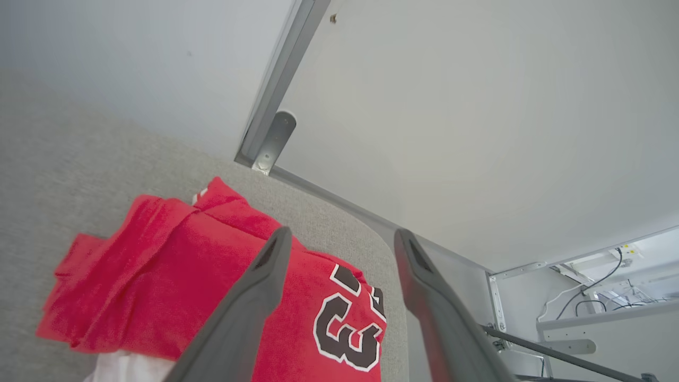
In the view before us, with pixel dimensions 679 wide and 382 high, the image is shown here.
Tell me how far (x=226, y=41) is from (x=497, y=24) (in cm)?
34.9

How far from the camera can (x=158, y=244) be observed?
17.3 centimetres

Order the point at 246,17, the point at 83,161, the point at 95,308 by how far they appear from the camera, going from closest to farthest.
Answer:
the point at 95,308
the point at 83,161
the point at 246,17

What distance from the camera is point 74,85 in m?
0.39

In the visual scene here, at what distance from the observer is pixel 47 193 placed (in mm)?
180

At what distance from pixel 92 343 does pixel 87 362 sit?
1.14 inches

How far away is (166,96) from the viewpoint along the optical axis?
1.329 feet

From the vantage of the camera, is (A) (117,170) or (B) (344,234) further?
(B) (344,234)

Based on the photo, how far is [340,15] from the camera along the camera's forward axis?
13.00 inches

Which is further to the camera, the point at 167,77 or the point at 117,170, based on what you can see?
the point at 167,77

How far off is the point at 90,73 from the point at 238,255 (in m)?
0.42

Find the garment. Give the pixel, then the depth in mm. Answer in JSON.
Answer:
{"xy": [158, 286], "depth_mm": 164}

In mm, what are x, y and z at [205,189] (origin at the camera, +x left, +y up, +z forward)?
(130, 0, 252)

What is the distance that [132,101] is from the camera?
41.5cm

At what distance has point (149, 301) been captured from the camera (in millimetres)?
159

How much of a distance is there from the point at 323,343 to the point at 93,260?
0.16 meters

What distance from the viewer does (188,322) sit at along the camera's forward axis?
16.7 centimetres

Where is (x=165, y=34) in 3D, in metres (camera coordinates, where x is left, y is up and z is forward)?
(0.224, 0.200, 0.328)
